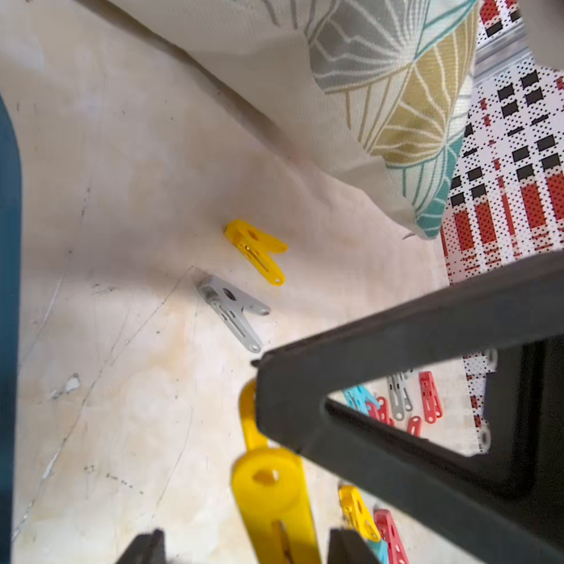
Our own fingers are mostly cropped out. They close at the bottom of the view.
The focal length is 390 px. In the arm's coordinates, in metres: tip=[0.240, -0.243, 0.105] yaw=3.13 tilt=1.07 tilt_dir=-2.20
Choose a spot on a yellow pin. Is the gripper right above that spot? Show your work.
Yellow pin: at (273, 504)
Spot straight below the gripper: (243, 551)
Offset right in the picture: about -0.008 m (as if seen from straight overhead; perspective puts the point's pixel right of the landing spot)
Offset up in the picture: about 0.012 m
Picture right, in the arm's axes = (cos(yaw), sin(yaw)) = (cos(3.13), sin(3.13)) = (-1.000, 0.012)
Picture up, in the arm's axes = (-sin(yaw), cos(yaw)) = (-0.012, -1.000)
Move = offset right * picture right + offset up * picture up = -0.008 * (-1.000, 0.012) + 0.012 * (-0.012, -1.000) = (0.008, -0.012) m
New position = tip + move = (0.240, -0.243) + (0.008, -0.012) = (0.248, -0.255) m
Distance to move = sqrt(0.008^2 + (-0.012)^2) = 0.014 m
Lined up (within 0.02 m)? 0.014 < 0.02, so yes
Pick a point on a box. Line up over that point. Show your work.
Box: at (8, 293)
Spot straight below the gripper: (243, 551)
Offset right in the picture: about -0.054 m
Offset up in the picture: about 0.056 m
Picture right, in the arm's axes = (cos(yaw), sin(yaw)) = (cos(3.13), sin(3.13)) = (-1.000, 0.012)
Picture up, in the arm's axes = (-sin(yaw), cos(yaw)) = (-0.012, -1.000)
Move = offset right * picture right + offset up * picture up = -0.054 * (-1.000, 0.012) + 0.056 * (-0.012, -1.000) = (0.053, -0.057) m
New position = tip + move = (0.240, -0.243) + (0.053, -0.057) = (0.293, -0.300) m
Distance to move = sqrt(0.053^2 + (-0.057)^2) = 0.078 m
Lined up to begin with (within 0.02 m)? 0.078 >= 0.02, so no
